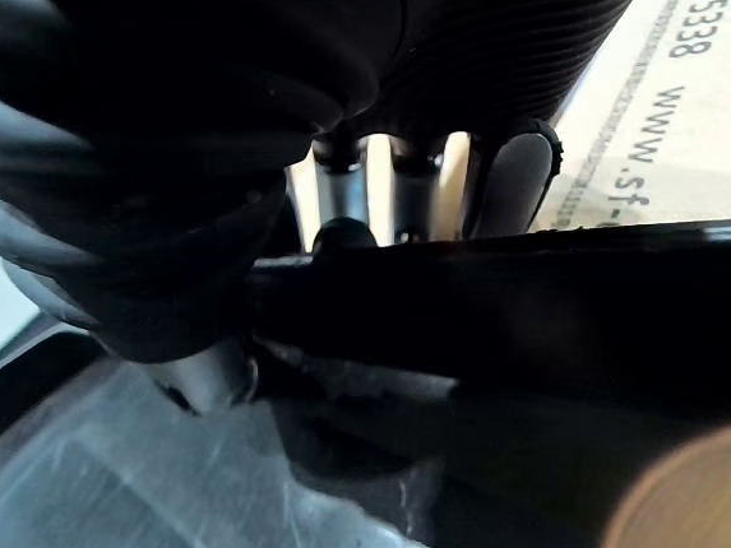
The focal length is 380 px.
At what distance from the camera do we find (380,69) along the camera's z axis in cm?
6.9

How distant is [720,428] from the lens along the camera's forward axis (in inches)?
3.45

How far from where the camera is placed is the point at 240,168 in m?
0.07

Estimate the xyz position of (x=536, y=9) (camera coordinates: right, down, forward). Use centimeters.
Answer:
(3.0, -4.7, 7.2)

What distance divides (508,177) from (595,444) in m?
0.08

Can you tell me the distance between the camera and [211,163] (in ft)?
0.21

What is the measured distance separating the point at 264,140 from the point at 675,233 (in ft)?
0.26

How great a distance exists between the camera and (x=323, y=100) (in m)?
0.07

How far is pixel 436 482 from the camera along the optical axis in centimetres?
11.2

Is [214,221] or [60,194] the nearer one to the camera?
[60,194]

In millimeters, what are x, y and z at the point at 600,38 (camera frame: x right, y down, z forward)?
(52, -52, 89)

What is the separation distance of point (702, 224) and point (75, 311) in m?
0.12

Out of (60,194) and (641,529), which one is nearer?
(60,194)

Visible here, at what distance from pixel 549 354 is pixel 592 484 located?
0.04m

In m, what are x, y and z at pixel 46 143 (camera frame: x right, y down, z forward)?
(-0.043, -0.018, 0.051)

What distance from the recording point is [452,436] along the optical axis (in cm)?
11.5

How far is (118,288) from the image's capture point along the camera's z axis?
7.2 cm

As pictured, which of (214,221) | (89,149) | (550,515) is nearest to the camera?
(89,149)

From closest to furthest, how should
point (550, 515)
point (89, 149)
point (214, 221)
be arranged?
point (89, 149), point (214, 221), point (550, 515)

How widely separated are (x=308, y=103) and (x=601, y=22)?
0.210 feet

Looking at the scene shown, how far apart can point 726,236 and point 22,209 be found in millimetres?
120

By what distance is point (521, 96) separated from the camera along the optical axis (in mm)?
80

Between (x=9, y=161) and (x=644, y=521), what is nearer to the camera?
(x=9, y=161)
